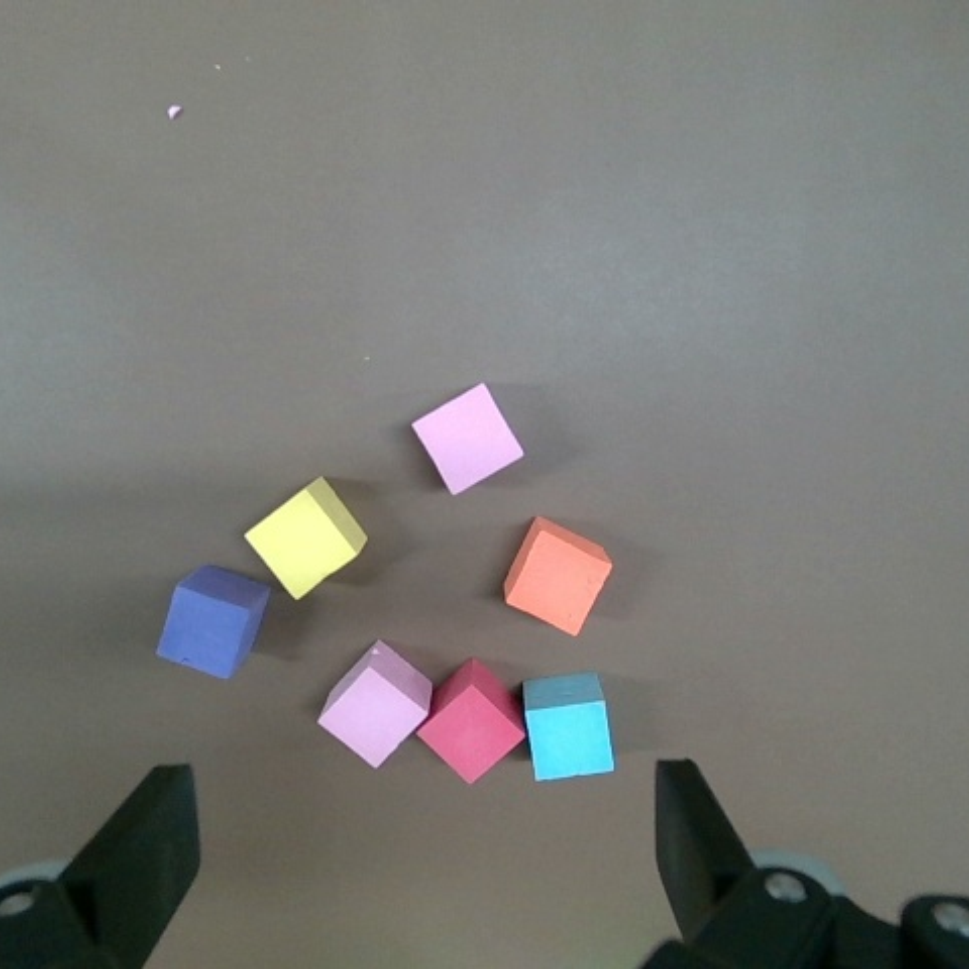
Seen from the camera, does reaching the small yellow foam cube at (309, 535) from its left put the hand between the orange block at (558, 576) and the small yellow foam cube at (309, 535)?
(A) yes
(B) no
(B)
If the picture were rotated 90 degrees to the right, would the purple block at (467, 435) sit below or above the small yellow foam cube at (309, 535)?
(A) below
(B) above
(A)
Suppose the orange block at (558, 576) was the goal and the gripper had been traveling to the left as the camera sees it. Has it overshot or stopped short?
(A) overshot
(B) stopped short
(A)
